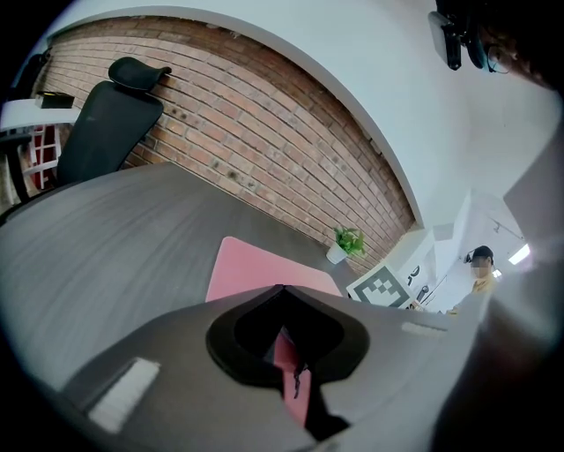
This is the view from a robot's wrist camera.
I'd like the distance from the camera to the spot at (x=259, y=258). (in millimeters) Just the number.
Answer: 357
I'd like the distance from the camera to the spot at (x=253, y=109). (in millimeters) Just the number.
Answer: 471
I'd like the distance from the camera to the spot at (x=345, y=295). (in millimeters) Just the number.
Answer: 463
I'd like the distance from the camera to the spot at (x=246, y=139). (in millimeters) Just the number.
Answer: 524
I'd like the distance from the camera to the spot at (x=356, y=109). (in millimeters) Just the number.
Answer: 451
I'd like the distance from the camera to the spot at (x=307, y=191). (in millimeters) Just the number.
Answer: 689
